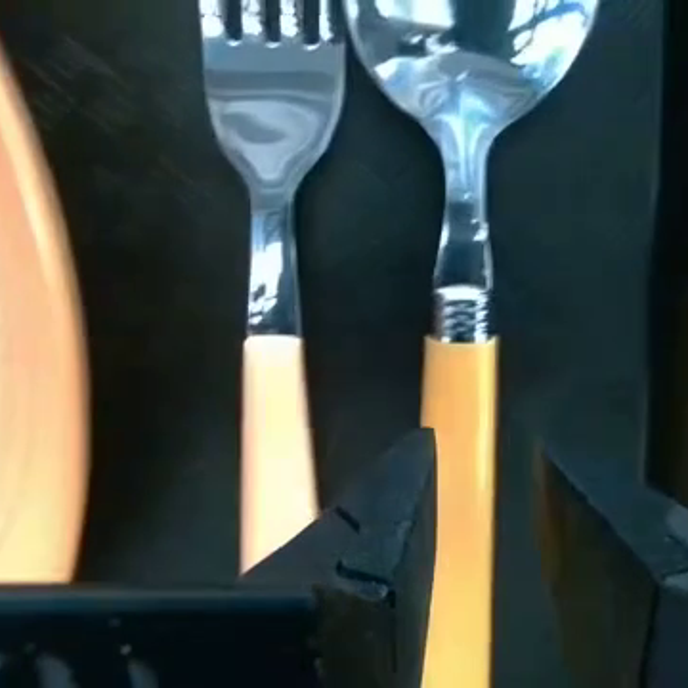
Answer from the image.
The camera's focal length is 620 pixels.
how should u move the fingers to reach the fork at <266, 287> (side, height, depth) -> Left 4.1 centimetres / up 2.5 centimetres / forward 1.6 centimetres.
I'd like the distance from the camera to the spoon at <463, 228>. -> 11.4 centimetres.
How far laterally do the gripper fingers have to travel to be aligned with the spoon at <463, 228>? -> Left 0.5 centimetres.
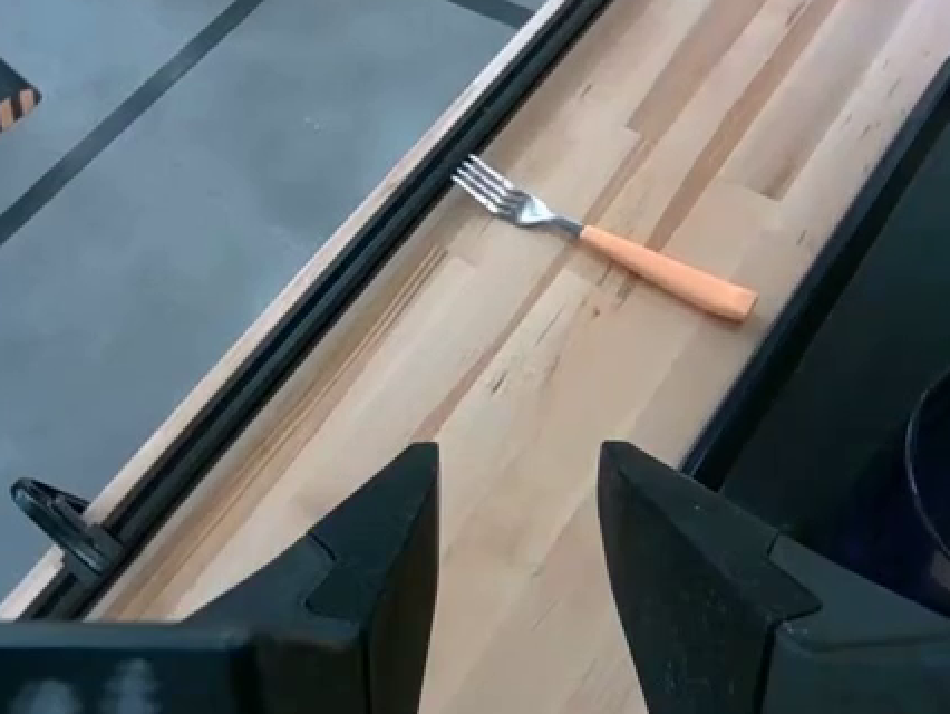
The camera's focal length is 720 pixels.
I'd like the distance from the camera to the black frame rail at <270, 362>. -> 43.3 centimetres.
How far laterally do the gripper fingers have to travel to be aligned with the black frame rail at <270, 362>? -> Left 12.6 centimetres.
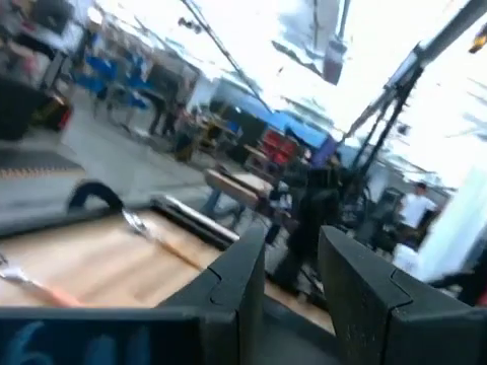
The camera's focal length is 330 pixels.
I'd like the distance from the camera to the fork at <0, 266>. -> 38.0 centimetres.
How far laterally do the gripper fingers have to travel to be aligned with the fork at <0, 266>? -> Left 32.2 centimetres.
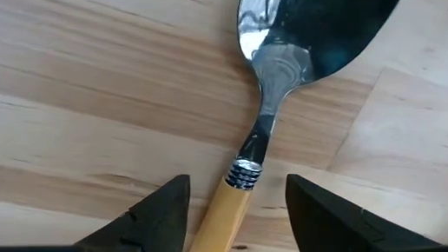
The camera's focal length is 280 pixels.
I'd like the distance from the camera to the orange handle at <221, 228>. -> 10.9 centimetres.
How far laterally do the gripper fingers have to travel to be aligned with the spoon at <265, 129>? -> Right 0.7 centimetres.
